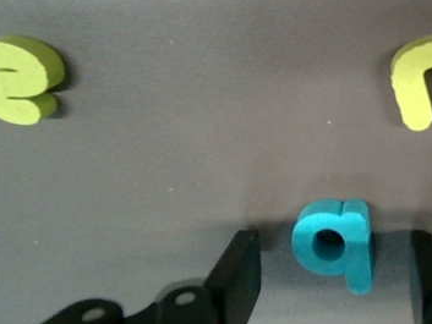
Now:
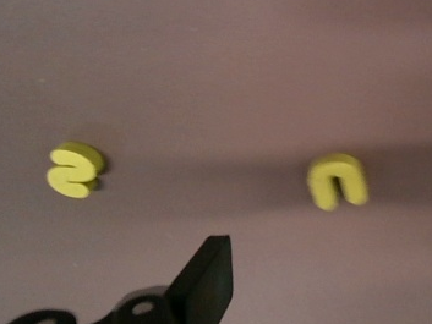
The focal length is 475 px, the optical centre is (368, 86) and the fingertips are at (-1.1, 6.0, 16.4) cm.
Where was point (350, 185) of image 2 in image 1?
out of view
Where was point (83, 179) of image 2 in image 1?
[32, 92]
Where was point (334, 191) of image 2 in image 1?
[429, 96]
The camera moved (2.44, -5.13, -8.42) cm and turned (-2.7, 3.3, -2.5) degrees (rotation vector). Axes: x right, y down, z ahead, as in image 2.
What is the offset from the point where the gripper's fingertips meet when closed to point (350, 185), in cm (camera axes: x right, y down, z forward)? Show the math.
Match in image 1: out of view, so can't triangulate
Estimated depth ≈ 21.5 cm
Right of the camera = (x - centre x) * depth / focal length = (350 - 368) * 21.5 / 475 = -0.8 cm
Down from the camera = (y - centre y) * depth / focal length = (185 - 86) * 21.5 / 475 = 4.5 cm
Offset = (right, down, depth) - fingertips = (-0.8, 4.5, 21.5) - (-1.1, 6.0, 16.4) = (0.3, -1.5, 5.1) cm
Would closing now pinch that exact spot? no
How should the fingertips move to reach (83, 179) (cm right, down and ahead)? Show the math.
Match in image 1: (32, 92)
Lens distortion: small
With the camera's turn undone = (32, 92) rotated by (2.7, -3.3, 2.5) degrees = (-11, 53)
Shift in y = 53 - 179 = -126 px
Pixels from centre = 53 - 86 = -33 px
Depth = (focal length * move down - pixels from centre * move ahead) / shift = (475 * (-5.13) - (-33) * (-8.42)) / (-126) = (-2436.75 - 277.86) / (-126) = -2714.61 / (-126) = 21.5 cm
Right of the camera ≈ -13.0 cm
Down from the camera ≈ 4.3 cm
Offset = (right, down, depth) - fingertips = (-13.0, 4.3, 21.5) - (-1.1, 6.0, 16.4) = (-11.9, -1.7, 5.1) cm
Would closing now pinch that exact spot? no
